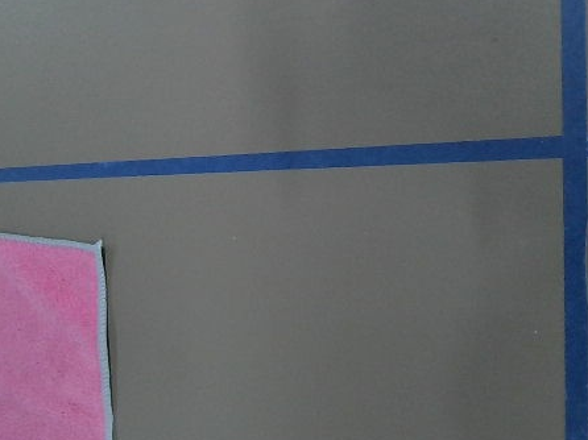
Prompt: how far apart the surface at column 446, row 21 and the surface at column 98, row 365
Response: 292 mm.

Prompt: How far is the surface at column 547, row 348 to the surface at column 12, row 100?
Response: 366 mm.

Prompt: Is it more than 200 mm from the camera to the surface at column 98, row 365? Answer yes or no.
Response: Yes.

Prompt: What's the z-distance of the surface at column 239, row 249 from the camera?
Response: 348 mm.

